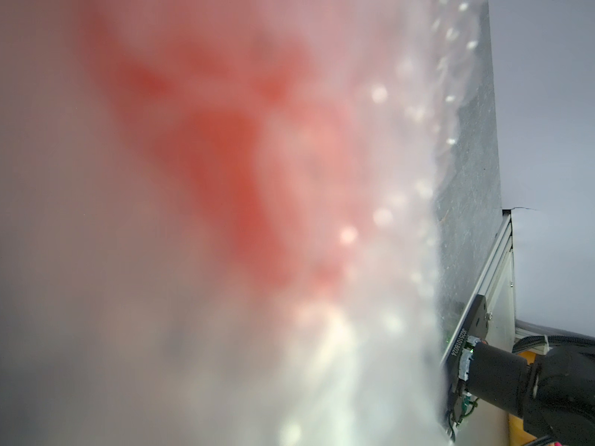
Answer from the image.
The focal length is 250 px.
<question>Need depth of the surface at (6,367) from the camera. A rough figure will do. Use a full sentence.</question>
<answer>Looking through the camera, the surface at (6,367) is about 3 inches away.</answer>
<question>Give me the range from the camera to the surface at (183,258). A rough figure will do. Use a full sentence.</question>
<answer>The range from the camera to the surface at (183,258) is 4 inches.</answer>
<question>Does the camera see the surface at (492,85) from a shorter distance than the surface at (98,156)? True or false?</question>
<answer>false</answer>
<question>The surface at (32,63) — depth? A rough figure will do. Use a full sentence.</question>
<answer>The depth of the surface at (32,63) is 3 inches.</answer>
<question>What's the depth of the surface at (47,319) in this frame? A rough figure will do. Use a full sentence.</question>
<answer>The surface at (47,319) sits 3 inches from the camera.</answer>
